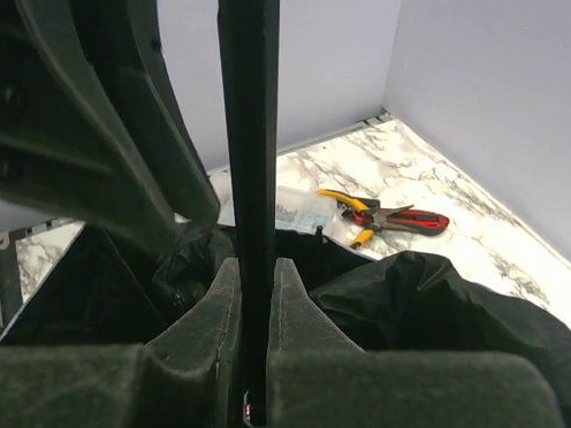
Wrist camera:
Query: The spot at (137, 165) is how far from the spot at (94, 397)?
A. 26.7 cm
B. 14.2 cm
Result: B
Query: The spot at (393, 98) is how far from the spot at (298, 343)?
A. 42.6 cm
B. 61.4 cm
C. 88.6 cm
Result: C
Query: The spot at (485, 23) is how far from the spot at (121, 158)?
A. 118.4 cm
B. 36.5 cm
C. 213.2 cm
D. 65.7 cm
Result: D
